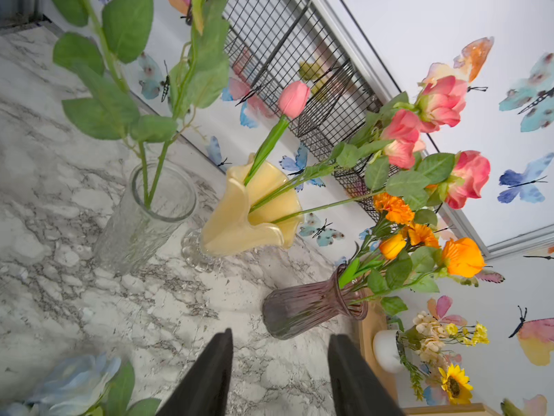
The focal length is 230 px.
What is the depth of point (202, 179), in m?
0.578
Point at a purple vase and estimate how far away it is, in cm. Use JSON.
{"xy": [298, 308], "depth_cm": 45.2}
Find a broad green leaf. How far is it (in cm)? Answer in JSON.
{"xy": [127, 15], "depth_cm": 15.8}
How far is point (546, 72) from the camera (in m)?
0.422
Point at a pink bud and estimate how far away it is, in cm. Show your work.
Pixel: (291, 103)
Edge pixels: (282, 91), (305, 105)
Span in pixels = √((305 − 282)² + (105 − 91)²) = 27 px
Actual span ≈ 3.4 cm
Distance = focal length × actual span / span in pixels = 230 × 3.4 / 27 = 29.0 cm
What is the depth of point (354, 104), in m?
0.497
